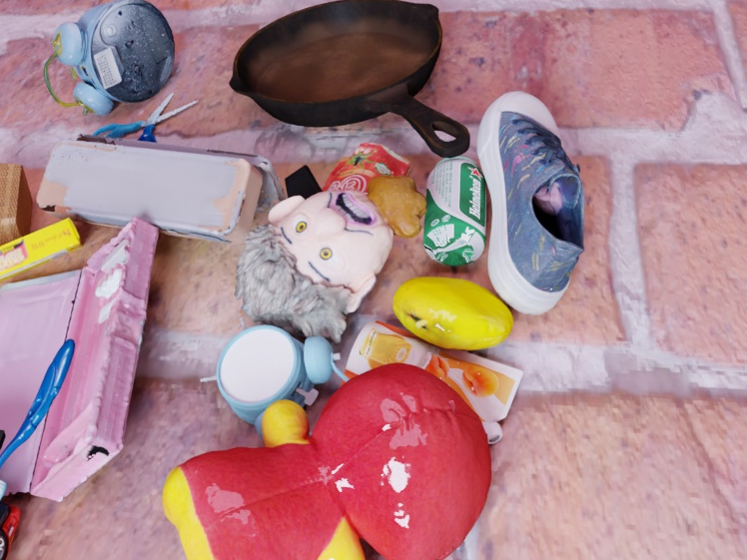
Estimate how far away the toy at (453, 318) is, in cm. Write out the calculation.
Edges: (393, 306), (513, 319)
Physical size ≈ 9.4 cm
Size in the image = sqrt((513 - 393)^2 + (319 - 306)^2) = 121 px
Focal length ≈ 920 px
Depth = focal length * physical size / size in the image = 920 * 9.4 / 121 = 71.5 cm
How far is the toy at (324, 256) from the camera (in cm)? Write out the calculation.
Edges: (238, 262), (386, 262)
Physical size ≈ 11.9 cm
Size in the image = 386 - 238 = 148 px
Depth = focal length * physical size / size in the image = 920 * 11.9 / 148 = 74.0 cm
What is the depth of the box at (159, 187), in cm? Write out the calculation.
Edges: (46, 165), (283, 195)
Physical size ≈ 22.2 cm
Size in the image = sqrt((283 - 46)^2 + (195 - 165)^2) = 239 px
Depth = focal length * physical size / size in the image = 920 * 22.2 / 239 = 85.5 cm
